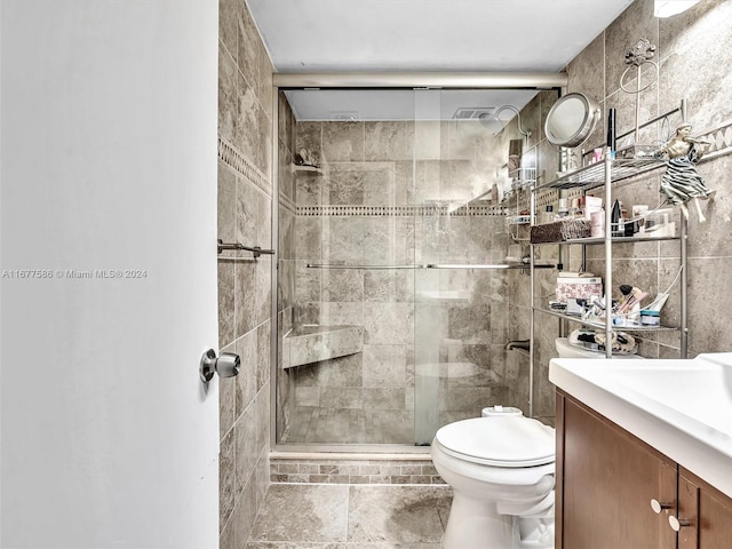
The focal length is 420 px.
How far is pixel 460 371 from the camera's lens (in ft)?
7.86

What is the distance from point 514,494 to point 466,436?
0.27 m

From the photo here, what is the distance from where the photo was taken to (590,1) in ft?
5.73

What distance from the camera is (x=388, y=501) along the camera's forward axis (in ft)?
6.85

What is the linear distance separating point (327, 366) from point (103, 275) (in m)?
2.14

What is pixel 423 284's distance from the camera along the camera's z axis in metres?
2.40

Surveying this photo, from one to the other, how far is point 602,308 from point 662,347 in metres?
0.24

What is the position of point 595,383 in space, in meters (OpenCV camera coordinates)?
(0.52, 0.25, 0.95)

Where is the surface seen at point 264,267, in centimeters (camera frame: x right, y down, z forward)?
(-52, -4, 217)

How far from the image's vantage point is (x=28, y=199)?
0.34 metres

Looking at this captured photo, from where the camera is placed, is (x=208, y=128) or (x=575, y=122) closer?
(x=208, y=128)

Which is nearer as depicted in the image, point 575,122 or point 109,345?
point 109,345

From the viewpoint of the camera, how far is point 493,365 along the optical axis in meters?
2.39

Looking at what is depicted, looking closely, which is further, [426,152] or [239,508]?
[426,152]

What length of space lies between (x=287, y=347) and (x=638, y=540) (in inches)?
74.0

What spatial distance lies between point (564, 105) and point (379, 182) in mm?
993

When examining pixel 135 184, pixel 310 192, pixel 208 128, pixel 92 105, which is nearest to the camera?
pixel 92 105

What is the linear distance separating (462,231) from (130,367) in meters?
2.08

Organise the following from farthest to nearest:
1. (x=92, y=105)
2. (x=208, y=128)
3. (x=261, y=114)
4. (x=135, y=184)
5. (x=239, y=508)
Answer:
(x=261, y=114) → (x=239, y=508) → (x=208, y=128) → (x=135, y=184) → (x=92, y=105)

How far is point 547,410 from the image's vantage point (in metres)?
2.18

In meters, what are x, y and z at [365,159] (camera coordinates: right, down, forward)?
(0.00, -0.66, 2.42)

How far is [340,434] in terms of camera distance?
2410 mm

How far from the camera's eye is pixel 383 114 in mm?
2402
